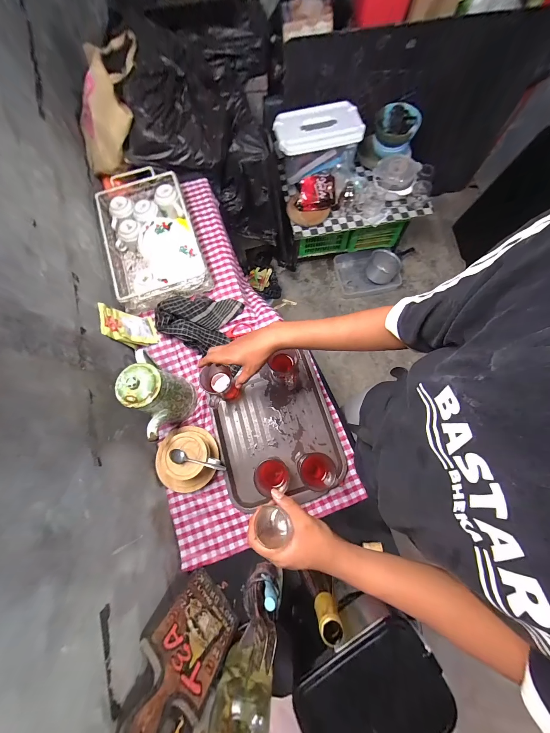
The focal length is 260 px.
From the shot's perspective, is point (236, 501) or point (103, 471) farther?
point (236, 501)

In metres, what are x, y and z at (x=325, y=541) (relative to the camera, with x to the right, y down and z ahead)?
(0.064, 0.221, 0.326)

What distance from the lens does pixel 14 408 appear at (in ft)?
1.133

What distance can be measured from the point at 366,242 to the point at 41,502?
5.959ft

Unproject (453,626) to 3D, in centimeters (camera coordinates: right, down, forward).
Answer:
(20.2, 29.4, 29.2)

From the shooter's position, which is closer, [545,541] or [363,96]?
[545,541]

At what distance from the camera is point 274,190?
3.623ft

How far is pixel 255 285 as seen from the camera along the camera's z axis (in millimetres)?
1468

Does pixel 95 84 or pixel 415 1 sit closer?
pixel 95 84

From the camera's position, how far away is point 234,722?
16.50 inches

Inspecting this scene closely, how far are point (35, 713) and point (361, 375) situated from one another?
1.469 m

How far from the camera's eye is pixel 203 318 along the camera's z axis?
730mm

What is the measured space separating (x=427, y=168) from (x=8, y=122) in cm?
158.0

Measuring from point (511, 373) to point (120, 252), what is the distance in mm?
977

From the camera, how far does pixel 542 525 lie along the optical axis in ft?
0.581

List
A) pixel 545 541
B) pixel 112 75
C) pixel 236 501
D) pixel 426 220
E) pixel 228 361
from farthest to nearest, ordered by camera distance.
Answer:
1. pixel 426 220
2. pixel 112 75
3. pixel 236 501
4. pixel 228 361
5. pixel 545 541

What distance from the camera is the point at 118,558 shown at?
43.7 cm

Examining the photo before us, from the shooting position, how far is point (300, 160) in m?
1.260

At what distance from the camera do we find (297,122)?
122.6 cm

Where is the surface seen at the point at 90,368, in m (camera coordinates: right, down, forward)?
(-0.383, 0.004, 0.537)

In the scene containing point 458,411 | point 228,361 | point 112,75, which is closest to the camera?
point 458,411

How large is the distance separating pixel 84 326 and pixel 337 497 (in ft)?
2.335
